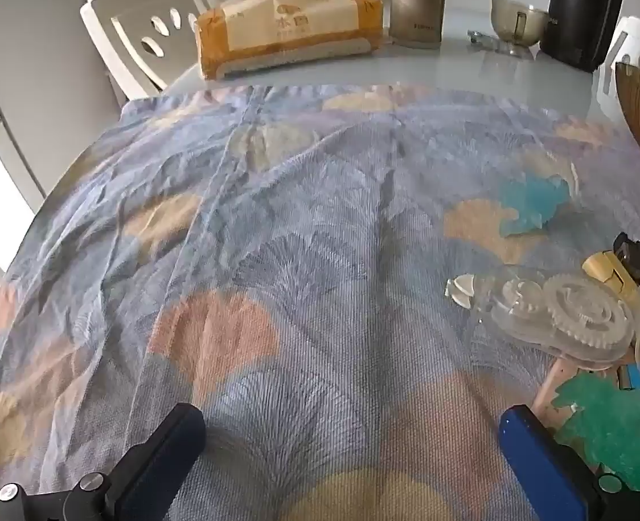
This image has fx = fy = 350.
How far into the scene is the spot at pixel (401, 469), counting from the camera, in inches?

The spot at pixel (401, 469) sits about 3.6 in away.

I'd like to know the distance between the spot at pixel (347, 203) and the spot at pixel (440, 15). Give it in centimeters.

About 36.8 cm.

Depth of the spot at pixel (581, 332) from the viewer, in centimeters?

About 10.2 cm from the camera.

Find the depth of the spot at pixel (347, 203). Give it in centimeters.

Looks like 16.9 cm.

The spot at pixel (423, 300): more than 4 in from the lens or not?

Yes.

